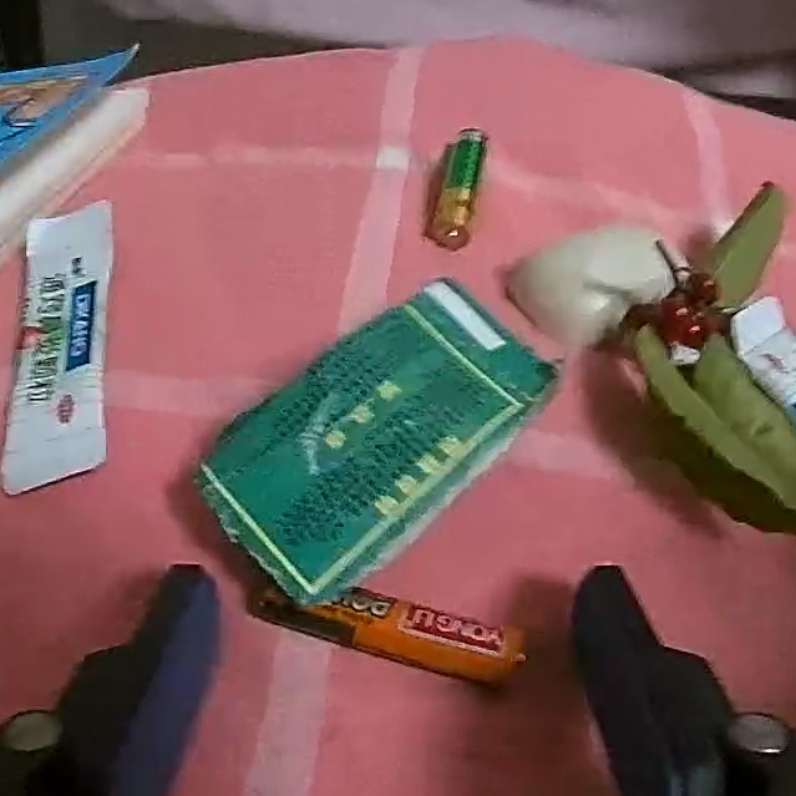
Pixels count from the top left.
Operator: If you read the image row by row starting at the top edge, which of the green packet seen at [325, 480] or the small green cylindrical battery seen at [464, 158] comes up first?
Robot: The small green cylindrical battery
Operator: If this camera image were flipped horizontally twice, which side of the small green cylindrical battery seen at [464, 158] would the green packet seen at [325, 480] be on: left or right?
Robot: Left
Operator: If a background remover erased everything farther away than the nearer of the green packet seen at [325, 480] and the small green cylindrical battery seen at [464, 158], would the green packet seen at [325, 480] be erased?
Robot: No
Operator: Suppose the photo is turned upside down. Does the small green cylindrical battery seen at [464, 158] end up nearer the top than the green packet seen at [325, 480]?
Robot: No
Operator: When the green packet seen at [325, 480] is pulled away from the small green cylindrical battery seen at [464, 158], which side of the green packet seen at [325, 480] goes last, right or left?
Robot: Right
